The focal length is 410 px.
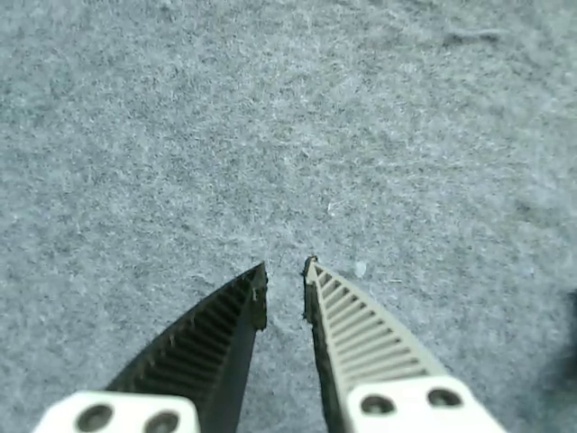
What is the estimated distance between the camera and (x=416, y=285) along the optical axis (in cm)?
15.3

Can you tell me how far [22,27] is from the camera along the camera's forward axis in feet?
0.55

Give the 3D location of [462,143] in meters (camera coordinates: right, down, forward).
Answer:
(0.065, -0.027, 0.152)

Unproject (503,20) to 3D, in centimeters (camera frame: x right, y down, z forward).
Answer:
(8.0, -7.3, 15.1)

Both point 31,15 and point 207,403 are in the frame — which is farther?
point 31,15

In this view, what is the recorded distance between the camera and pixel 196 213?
6.36 inches

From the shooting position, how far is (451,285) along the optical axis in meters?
0.15

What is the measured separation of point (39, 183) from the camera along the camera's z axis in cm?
16.7

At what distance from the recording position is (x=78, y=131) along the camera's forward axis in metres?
0.17

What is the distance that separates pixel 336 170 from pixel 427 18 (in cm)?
6.6

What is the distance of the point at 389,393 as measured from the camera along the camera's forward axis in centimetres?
7.5

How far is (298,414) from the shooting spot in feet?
0.51

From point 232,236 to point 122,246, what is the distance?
4.5cm

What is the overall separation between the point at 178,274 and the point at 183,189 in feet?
0.11

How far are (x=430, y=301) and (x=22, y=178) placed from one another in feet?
0.56

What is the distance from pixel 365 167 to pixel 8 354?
0.538 ft

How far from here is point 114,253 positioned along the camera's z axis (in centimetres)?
16.4

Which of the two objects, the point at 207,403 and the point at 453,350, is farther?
the point at 453,350

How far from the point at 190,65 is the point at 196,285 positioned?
88 mm

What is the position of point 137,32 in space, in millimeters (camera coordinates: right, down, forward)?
(-61, -75, 165)
